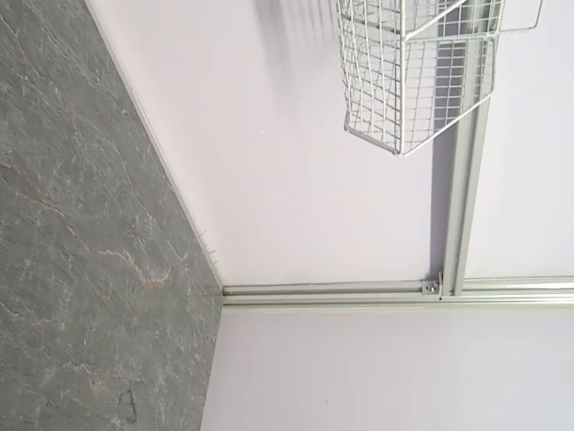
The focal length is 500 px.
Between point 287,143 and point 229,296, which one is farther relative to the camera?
point 229,296

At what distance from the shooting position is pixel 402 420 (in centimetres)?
76.9

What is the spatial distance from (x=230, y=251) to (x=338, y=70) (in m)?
0.361

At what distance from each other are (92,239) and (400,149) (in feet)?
1.005

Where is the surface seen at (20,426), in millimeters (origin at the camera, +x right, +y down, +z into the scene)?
(-219, 161, 372)

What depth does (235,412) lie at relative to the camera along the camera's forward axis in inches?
31.59

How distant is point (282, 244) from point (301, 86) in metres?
0.286

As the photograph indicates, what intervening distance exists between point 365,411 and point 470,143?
1.309ft

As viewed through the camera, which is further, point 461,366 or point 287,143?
point 461,366

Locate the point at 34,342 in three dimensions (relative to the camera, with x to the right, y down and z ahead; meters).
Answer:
(-0.217, 0.102, 0.401)

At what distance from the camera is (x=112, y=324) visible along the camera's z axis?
0.525 m

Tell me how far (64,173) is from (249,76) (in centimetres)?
26.0

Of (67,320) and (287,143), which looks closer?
(67,320)

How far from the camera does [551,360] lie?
0.799m

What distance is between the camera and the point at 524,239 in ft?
2.577

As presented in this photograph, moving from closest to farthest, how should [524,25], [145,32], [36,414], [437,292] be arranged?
1. [36,414]
2. [524,25]
3. [145,32]
4. [437,292]

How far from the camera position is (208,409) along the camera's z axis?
0.804 metres

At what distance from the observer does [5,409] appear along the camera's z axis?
0.358 meters

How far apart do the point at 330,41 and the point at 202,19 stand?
0.143 metres

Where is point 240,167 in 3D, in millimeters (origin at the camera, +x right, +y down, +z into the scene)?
(-71, -60, 738)

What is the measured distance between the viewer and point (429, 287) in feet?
2.883

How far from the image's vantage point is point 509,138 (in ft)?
2.162

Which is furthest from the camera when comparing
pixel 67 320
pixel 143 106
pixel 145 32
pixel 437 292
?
pixel 437 292
